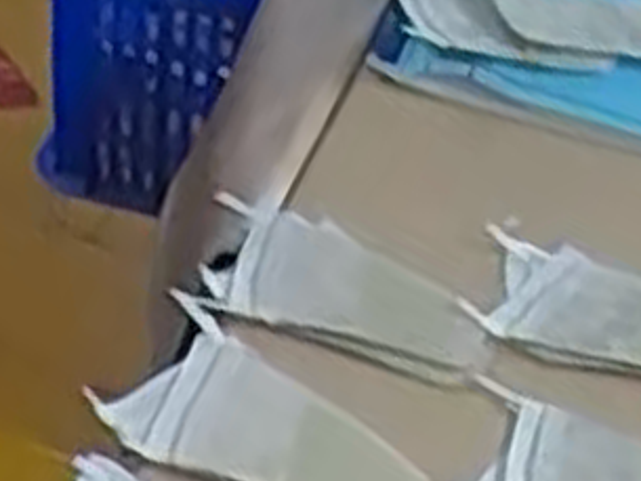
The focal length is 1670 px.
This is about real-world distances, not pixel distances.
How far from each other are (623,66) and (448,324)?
16.2 cm

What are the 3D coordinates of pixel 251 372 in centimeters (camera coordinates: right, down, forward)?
(-2.3, 4.4, 54.9)

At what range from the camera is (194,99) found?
3.109ft

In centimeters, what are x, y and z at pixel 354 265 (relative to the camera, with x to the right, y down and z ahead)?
(1.2, 0.9, 58.9)

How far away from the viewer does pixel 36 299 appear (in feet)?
4.954

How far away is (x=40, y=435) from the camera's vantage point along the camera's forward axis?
1.416m

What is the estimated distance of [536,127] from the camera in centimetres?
66.2

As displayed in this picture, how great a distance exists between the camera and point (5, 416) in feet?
4.678

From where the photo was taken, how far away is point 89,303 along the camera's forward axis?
4.939 feet

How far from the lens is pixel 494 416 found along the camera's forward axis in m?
0.556

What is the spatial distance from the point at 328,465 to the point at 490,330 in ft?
0.287

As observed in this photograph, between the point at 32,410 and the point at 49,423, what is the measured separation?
0.067 ft

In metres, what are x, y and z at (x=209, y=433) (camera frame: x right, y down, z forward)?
(-0.035, 0.061, 0.525)

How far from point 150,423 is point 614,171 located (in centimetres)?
22.5

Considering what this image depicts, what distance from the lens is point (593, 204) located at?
2.069ft

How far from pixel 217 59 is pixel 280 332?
0.394 metres

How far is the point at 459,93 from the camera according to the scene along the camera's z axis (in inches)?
26.44

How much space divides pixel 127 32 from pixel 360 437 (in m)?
0.463
